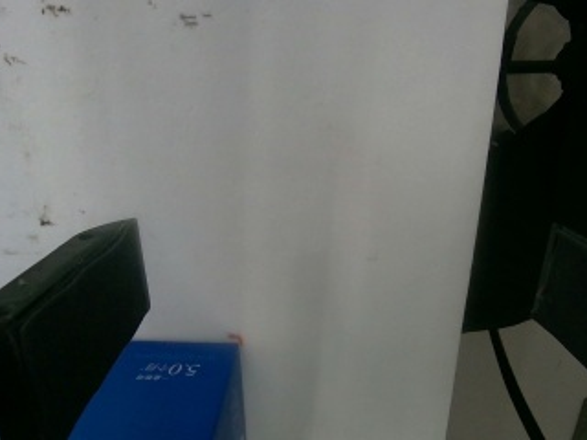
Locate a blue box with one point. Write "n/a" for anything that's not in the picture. (160, 393)
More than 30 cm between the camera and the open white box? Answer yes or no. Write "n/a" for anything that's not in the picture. n/a
